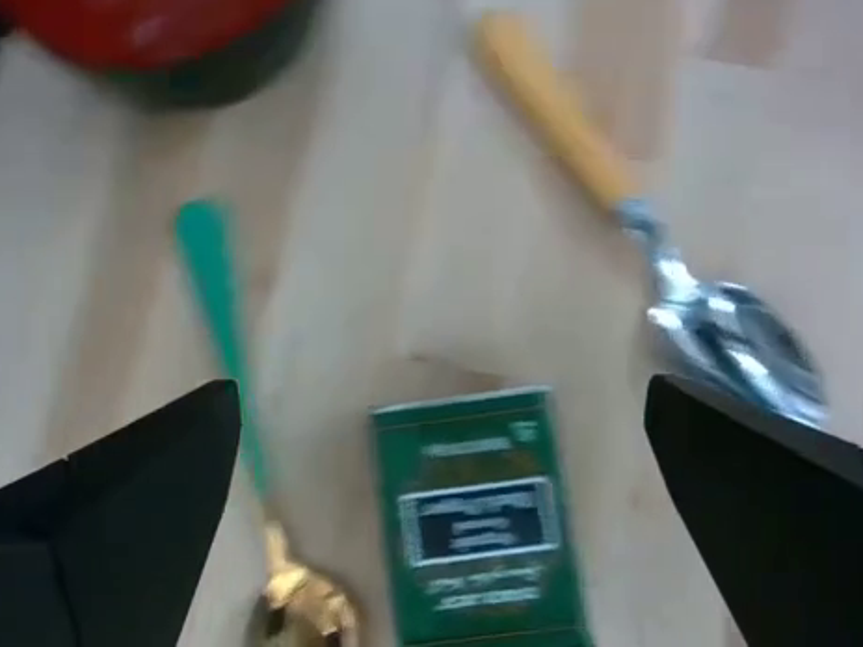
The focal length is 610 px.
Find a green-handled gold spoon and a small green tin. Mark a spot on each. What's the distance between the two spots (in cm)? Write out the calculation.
Green-handled gold spoon: pixel (305, 616), depth ≈ 19.2 cm
Small green tin: pixel (475, 517), depth ≈ 18.0 cm
Offset across the image ≈ 6.3 cm
Depth offset = 19.2 - 18.0 = 1.2 cm
Distance = √(offset across the image² + depth offset²) = √(6.3² + 1.2²) = 6.4 cm
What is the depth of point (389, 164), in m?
0.24
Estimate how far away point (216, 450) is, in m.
0.10
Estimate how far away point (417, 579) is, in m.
0.18
